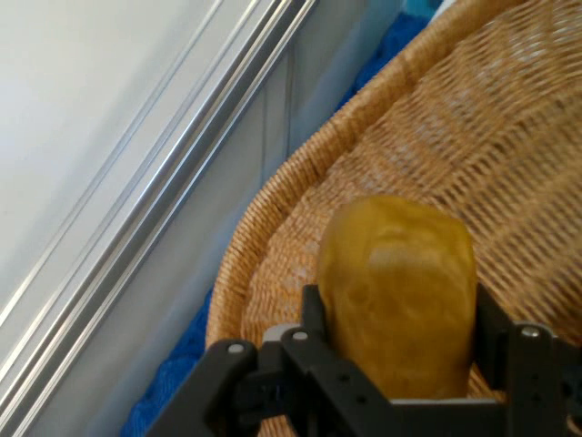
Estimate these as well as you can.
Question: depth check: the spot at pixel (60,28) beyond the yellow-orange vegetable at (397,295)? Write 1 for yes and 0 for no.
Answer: 1

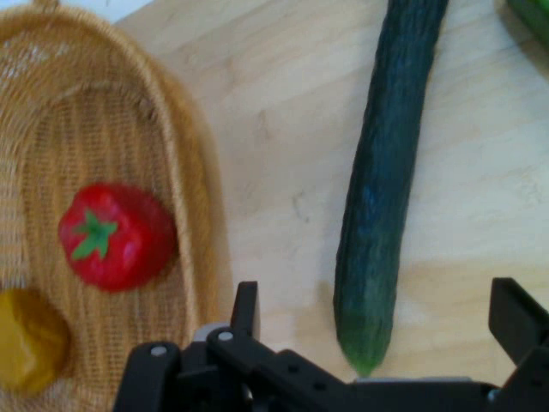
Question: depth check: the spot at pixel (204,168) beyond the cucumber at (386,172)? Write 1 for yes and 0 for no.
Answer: 1

